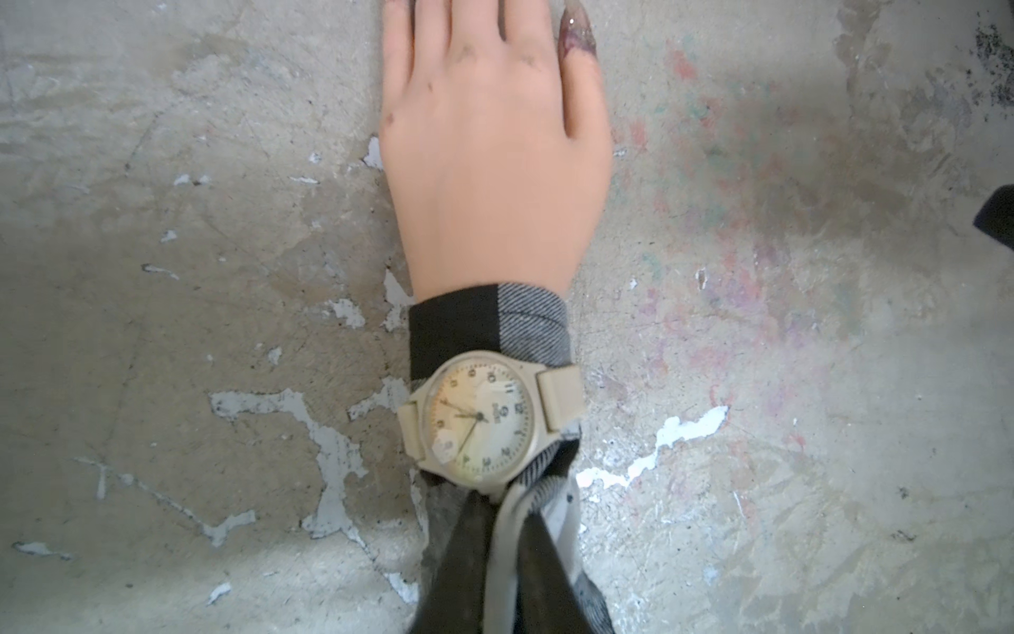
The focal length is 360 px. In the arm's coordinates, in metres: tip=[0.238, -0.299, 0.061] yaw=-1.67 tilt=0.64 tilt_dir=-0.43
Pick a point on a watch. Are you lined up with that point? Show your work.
Watch: at (477, 420)
Going straight down, the gripper lands at: (503, 513)
Offset right in the picture ≈ -0.007 m
Offset up in the picture ≈ 0.023 m
Picture right, in the arm's axes = (cos(yaw), sin(yaw)) = (cos(-1.67), sin(-1.67)) = (-0.099, -0.995)
Picture up, in the arm's axes = (-sin(yaw), cos(yaw)) = (0.995, -0.099)
Move = offset right * picture right + offset up * picture up = -0.007 * (-0.099, -0.995) + 0.023 * (0.995, -0.099) = (0.024, 0.005) m
Goal = tip + move = (0.238, -0.299) + (0.024, 0.005) = (0.262, -0.294) m
Distance to move = sqrt(0.024^2 + 0.005^2) = 0.025 m
Lined up (within 0.02 m)? 0.025 >= 0.02, so no
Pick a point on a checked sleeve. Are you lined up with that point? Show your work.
Checked sleeve: at (482, 324)
Going straight down, the gripper lands at: (503, 513)
Offset right in the picture ≈ -0.006 m
Offset up in the picture ≈ 0.047 m
Picture right, in the arm's axes = (cos(yaw), sin(yaw)) = (cos(-1.67), sin(-1.67)) = (-0.099, -0.995)
Picture up, in the arm's axes = (-sin(yaw), cos(yaw)) = (0.995, -0.099)
Move = offset right * picture right + offset up * picture up = -0.006 * (-0.099, -0.995) + 0.047 * (0.995, -0.099) = (0.047, 0.001) m
Goal = tip + move = (0.238, -0.299) + (0.047, 0.001) = (0.285, -0.298) m
Distance to move = sqrt(0.047^2 + 0.001^2) = 0.047 m
Lined up (within 0.02 m)? 0.047 >= 0.02, so no
